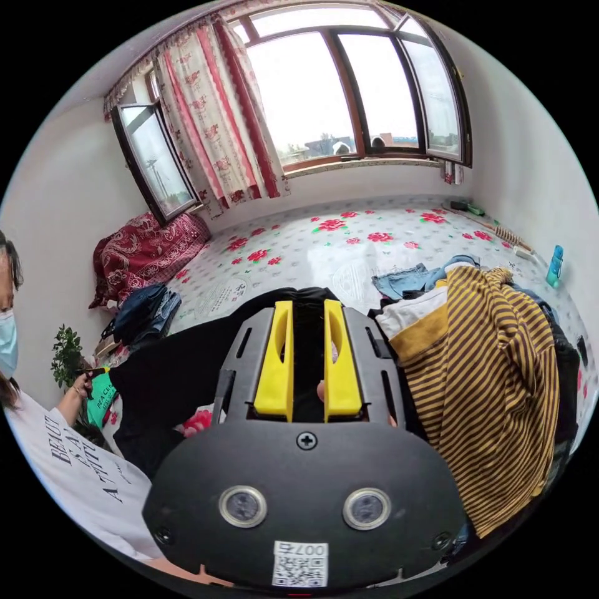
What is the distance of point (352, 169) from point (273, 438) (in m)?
1.652

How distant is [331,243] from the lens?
99.3 cm

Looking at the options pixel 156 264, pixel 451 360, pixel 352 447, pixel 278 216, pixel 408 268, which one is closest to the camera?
pixel 352 447

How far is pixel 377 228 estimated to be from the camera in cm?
100.5

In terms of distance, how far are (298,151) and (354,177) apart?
2.014 ft

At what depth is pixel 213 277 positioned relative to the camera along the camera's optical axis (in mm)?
1065

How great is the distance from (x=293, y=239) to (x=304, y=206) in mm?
570

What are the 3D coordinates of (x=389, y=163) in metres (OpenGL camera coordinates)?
(0.736, 1.164, -1.050)

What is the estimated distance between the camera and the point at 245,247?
1255 mm

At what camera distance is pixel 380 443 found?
41 millimetres

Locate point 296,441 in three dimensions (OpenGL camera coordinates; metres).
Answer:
(-0.001, -0.042, -0.044)

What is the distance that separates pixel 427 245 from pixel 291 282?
0.777 meters

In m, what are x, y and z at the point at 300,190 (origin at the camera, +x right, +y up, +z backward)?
(-0.001, 1.000, -1.343)

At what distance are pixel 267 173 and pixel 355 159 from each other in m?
0.764

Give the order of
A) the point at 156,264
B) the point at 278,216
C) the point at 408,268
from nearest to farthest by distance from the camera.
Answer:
1. the point at 408,268
2. the point at 156,264
3. the point at 278,216

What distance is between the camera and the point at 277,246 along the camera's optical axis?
1129 mm

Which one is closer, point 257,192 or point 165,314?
point 165,314

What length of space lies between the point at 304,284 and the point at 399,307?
487 mm

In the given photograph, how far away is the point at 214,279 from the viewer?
1.042m

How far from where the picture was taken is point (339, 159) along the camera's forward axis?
1215 mm

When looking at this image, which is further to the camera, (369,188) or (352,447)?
(369,188)

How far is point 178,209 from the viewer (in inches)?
53.32

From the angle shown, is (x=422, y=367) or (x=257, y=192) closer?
(x=422, y=367)
